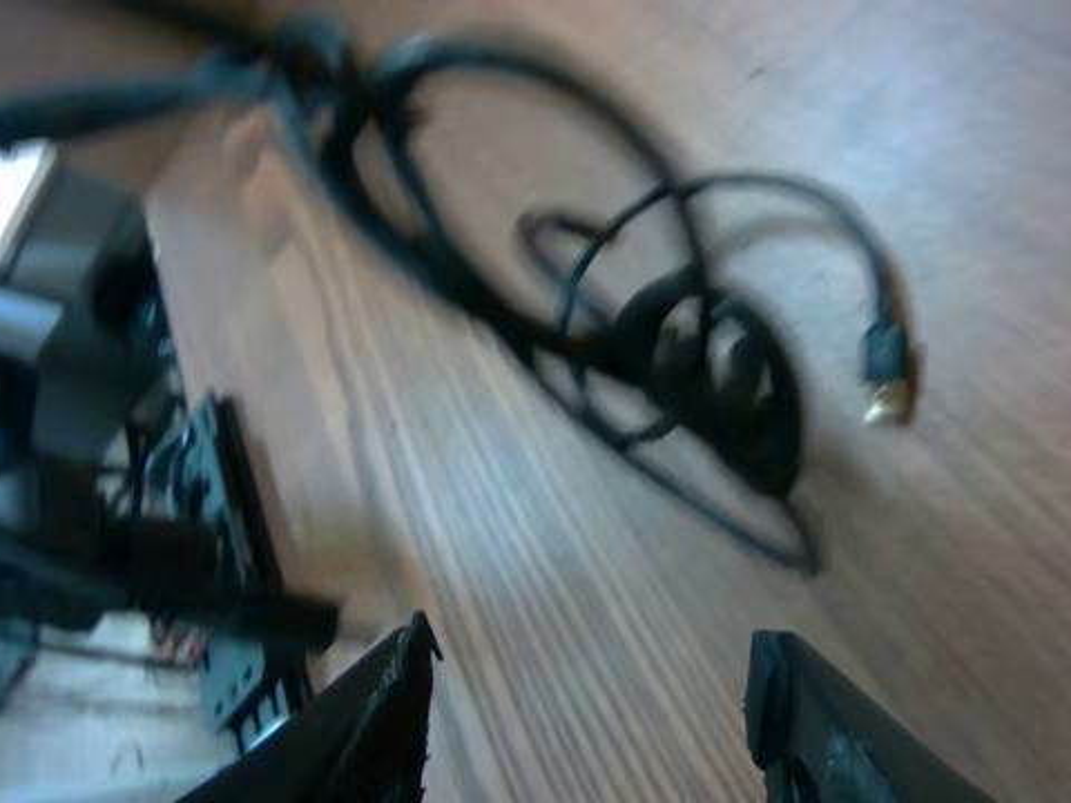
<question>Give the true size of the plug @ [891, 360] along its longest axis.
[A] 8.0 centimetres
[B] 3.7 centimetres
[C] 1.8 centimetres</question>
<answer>[B]</answer>
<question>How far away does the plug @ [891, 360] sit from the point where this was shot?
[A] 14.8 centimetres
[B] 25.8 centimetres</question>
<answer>[B]</answer>
